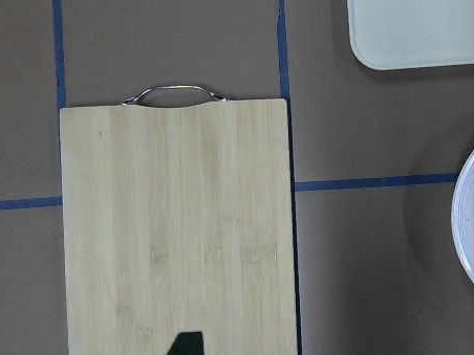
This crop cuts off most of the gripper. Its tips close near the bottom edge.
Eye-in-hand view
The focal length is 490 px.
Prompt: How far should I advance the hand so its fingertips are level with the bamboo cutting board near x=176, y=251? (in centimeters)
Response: 35.1 cm

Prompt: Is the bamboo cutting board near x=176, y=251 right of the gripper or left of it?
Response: Left

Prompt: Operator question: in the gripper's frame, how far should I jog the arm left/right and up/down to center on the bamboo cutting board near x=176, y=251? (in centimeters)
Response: Left by 15.7 cm; down by 7.1 cm

